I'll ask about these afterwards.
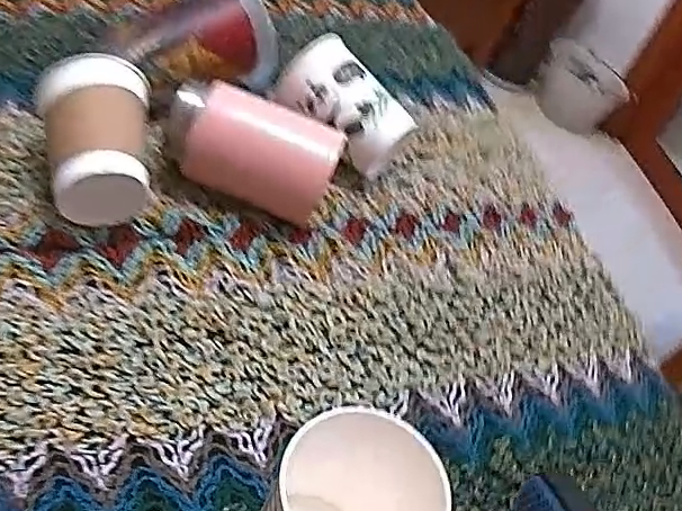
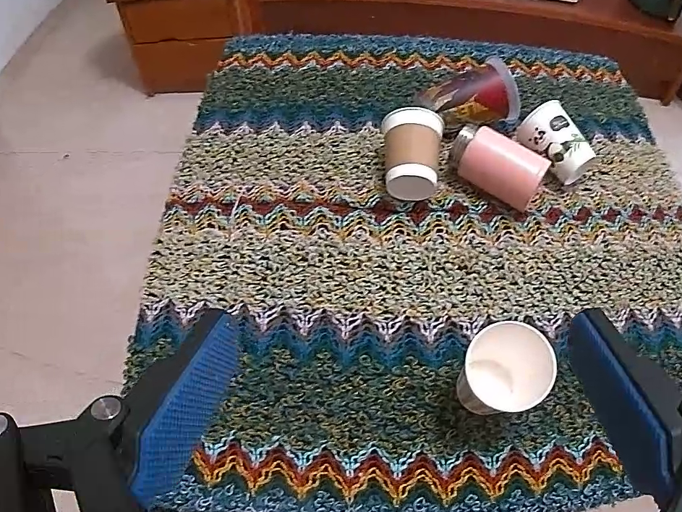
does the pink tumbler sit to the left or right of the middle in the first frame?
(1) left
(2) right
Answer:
(1)
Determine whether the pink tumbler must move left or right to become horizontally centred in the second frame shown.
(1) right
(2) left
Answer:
(2)
